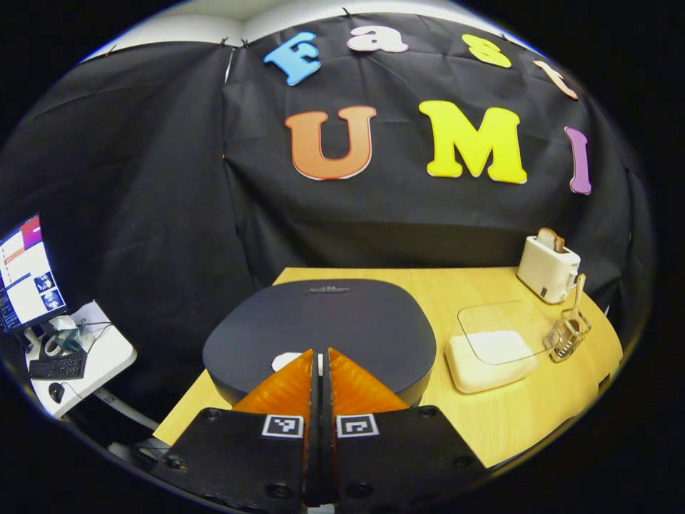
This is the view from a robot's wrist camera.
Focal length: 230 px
Say the depth of the spot at pixel (137, 242). Give it in centimeters. Number only. 52.3
Say the depth of the spot at pixel (295, 166). Give it in centimeters. Number only. 68.6
Say the depth of the spot at pixel (185, 284). Give it in centimeters. Number only. 68.9
Say the depth of the spot at pixel (515, 279). Give it in centimeters. Number only. 59.9
Say the depth of the spot at pixel (362, 193). Give it in centimeters. Number only. 67.8
Say the depth of the spot at pixel (140, 181). Give it in centimeters. Number only. 48.7
Between the spot at pixel (295, 166) and the spot at pixel (185, 284), how far is it (centimeters)? Number only. 62.6
